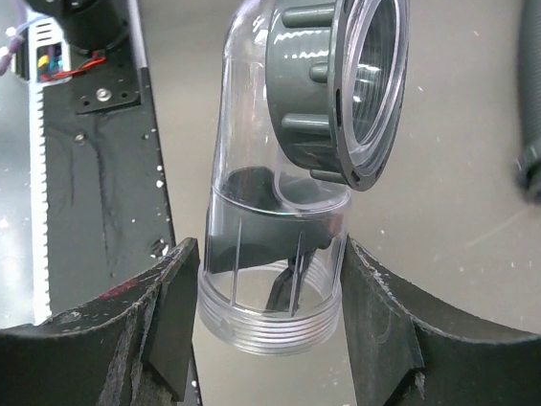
Roughly how far is the point at (151, 33) from the point at (145, 59) in the actual scene? Reply in plain English.
Answer: My estimate is 38 millimetres.
I'm trying to figure out if the point at (204, 173) or the point at (353, 288) is closer to the camera. Which? Reply in plain English.
Answer: The point at (353, 288) is nearer the lens.
how far is the point at (254, 79) from the point at (204, 173) in real life
Reply in plain English.
Answer: 288 millimetres
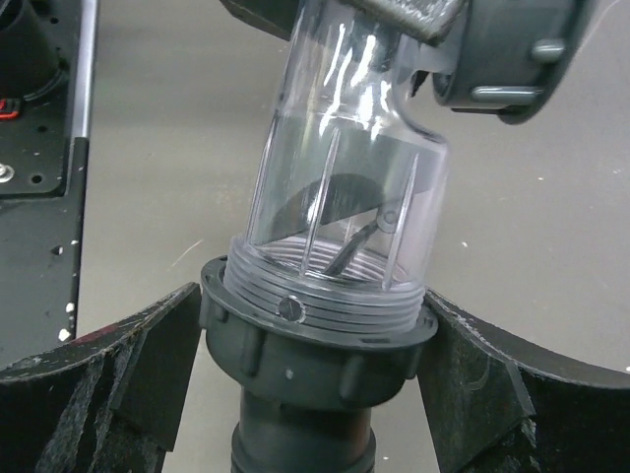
Roughly how far is the point at (479, 396) from the point at (154, 63) in the actual scene? Reply in plain English.
Answer: My estimate is 340 millimetres.
I'm trying to figure out if the point at (479, 396) or the point at (588, 116) is closer to the camera. Which? Reply in plain English.
Answer: The point at (479, 396) is nearer the lens.
how far is the point at (588, 116) from the point at (536, 193) in real life
Reply in plain English.
Answer: 117 millimetres
